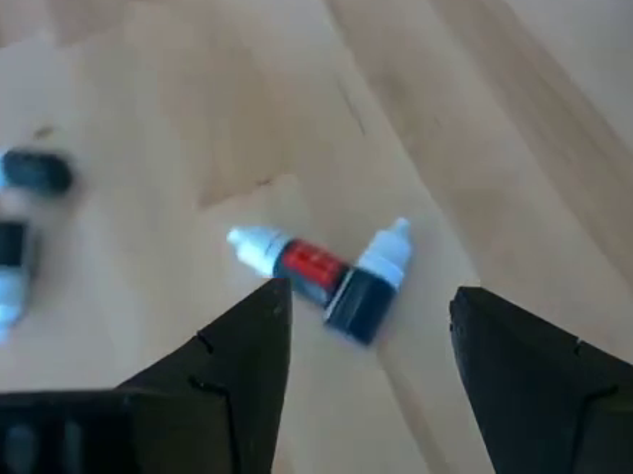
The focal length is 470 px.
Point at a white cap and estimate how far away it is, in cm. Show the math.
Pixel: (385, 255)
Edge pixels: (374, 238), (409, 259)
Apparent size = √((409 - 374)² + (259 - 238)²) = 41 px
Real size ≈ 1.5 cm
Depth = focal length × real size / apparent size = 470 × 1.5 / 41 = 17.2 cm
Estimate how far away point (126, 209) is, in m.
0.207
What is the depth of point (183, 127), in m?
0.217
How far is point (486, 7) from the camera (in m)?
0.214
